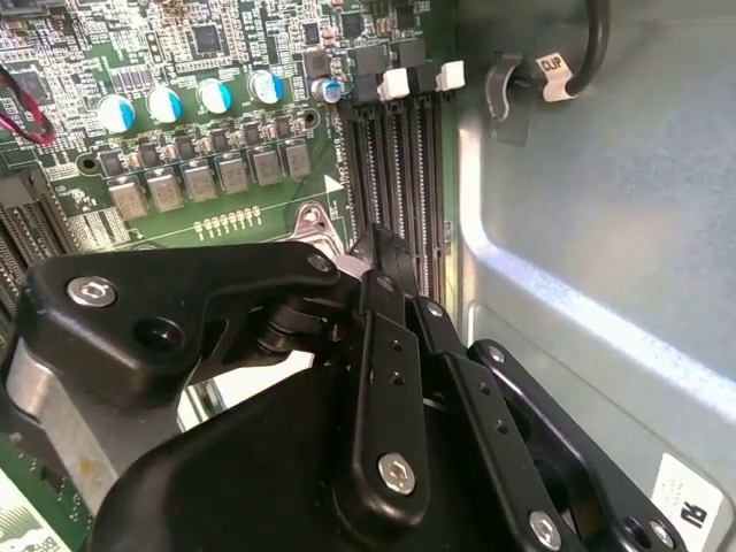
> How far does the camera sit from point (718, 516) in centimeters?
approximately 12.4 centimeters
> Along the viewing direction, how far away is point (280, 437) in centimeters?
approximately 6.9 centimeters
> What's the depth of point (691, 516) in this frame in centimeters?
approximately 13.2 centimeters
